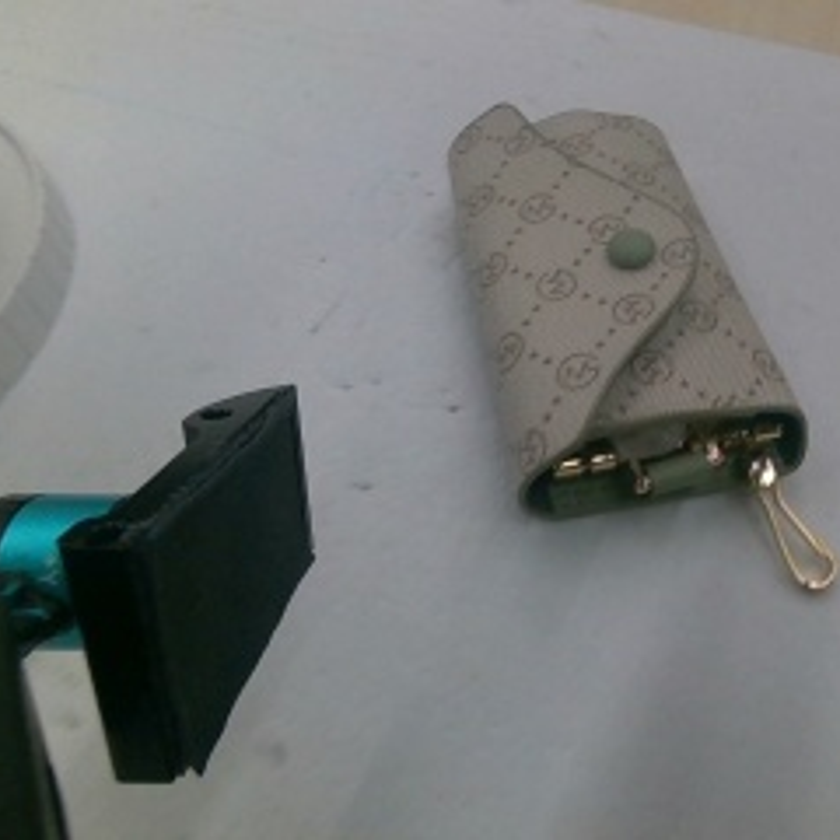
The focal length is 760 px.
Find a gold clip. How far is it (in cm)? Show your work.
Pixel: (764, 474)
Edges: (749, 465), (827, 586)
Apparent size = √((827 − 749)² + (586 − 465)²) = 144 px
True size ≈ 2.9 cm
Distance from the camera = focal length × true size / apparent size = 760 × 2.9 / 144 = 15.3 cm
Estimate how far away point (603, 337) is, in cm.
15.2
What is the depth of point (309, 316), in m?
0.20
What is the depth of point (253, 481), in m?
0.09
